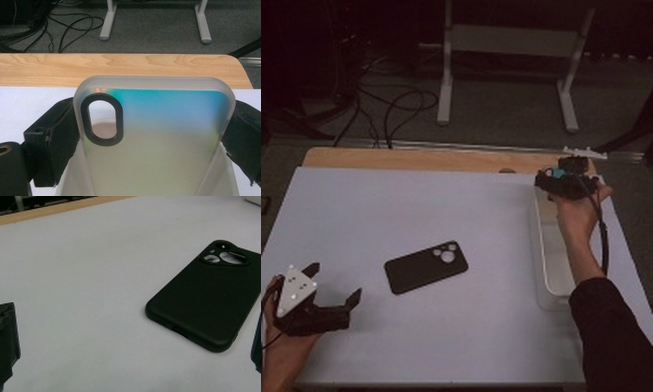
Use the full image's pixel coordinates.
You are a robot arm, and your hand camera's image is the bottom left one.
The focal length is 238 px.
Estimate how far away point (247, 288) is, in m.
0.228
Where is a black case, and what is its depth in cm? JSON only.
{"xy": [212, 292], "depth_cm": 22.4}
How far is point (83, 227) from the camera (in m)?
0.355
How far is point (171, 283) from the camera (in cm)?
23.6
